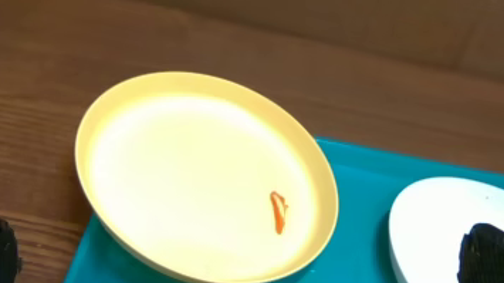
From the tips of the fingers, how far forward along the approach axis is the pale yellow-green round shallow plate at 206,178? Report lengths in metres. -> 0.198 m
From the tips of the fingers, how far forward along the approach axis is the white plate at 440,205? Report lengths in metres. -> 0.211 m
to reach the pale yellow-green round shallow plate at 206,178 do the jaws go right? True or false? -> false
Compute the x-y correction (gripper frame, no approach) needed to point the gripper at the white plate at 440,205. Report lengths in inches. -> right: 6.2 in, down: 6.9 in
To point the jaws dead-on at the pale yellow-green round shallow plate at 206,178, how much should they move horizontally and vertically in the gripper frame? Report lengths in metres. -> left: 0.023 m, down: 0.138 m
